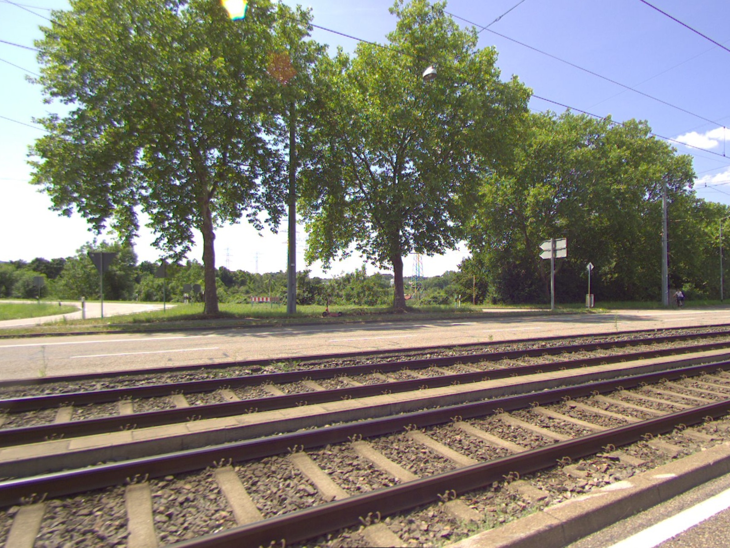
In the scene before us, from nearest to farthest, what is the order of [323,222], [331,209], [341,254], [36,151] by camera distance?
[36,151]
[331,209]
[323,222]
[341,254]

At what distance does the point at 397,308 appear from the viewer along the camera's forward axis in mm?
26558

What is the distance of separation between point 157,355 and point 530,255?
40473 mm

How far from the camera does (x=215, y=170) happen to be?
1042 inches

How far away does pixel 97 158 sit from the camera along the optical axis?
17.2 m

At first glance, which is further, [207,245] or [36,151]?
[207,245]

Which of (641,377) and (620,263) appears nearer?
(641,377)

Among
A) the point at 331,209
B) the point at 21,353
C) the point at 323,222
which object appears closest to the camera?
the point at 21,353

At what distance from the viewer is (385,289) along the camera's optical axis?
51.6 meters

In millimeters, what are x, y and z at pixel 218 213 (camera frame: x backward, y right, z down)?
(-28480, -9116, -3606)

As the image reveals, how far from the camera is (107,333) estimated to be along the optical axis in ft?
49.0

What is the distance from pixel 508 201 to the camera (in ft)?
133

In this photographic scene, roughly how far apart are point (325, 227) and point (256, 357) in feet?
68.0

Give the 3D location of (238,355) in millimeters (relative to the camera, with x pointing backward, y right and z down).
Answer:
(-9517, -2624, 1640)

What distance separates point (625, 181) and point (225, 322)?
33.6 meters

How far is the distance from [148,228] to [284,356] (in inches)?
615

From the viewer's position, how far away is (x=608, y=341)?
12.0m

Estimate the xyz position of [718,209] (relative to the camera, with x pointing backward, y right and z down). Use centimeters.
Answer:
(-4971, 4056, -709)

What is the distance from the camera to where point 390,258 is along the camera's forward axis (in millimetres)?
27161

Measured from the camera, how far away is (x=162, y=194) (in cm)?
2005

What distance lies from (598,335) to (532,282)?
31153 mm

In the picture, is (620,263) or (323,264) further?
(620,263)

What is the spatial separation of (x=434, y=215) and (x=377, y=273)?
26384 millimetres
